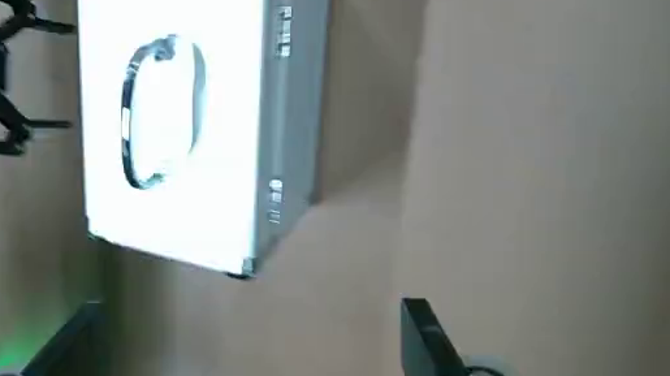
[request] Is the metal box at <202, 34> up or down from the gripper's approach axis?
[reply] Up.
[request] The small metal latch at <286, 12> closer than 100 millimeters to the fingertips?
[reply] No.
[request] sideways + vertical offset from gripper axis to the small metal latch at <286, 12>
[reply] Right: 8 millimeters, then up: 114 millimeters.
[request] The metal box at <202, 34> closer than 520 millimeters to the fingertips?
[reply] Yes.
